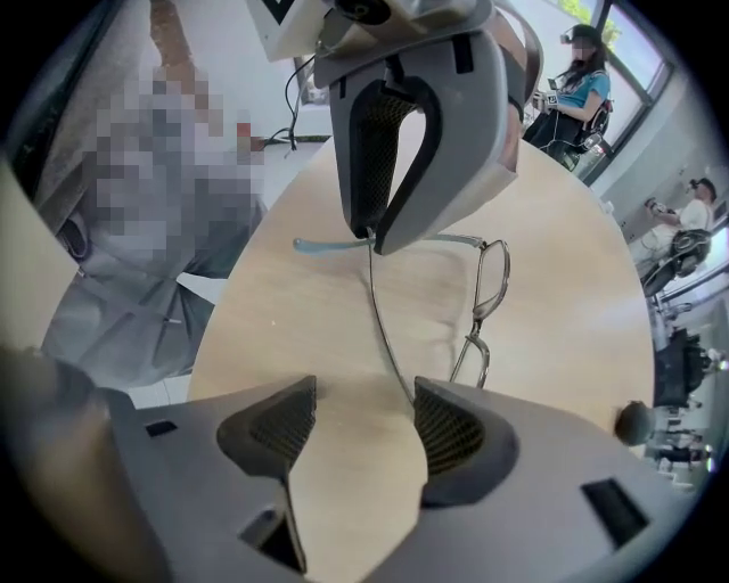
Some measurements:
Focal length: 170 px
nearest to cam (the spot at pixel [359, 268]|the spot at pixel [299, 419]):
the spot at pixel [299, 419]
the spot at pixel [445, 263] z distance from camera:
14.8 centimeters
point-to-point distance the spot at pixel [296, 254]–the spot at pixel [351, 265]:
5.2 centimeters
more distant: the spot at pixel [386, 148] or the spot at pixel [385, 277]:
the spot at pixel [385, 277]
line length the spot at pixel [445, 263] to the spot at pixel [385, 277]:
5.9 centimeters
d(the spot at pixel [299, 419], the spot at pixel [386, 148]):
16.9 centimeters
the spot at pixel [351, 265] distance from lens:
14.6 centimeters
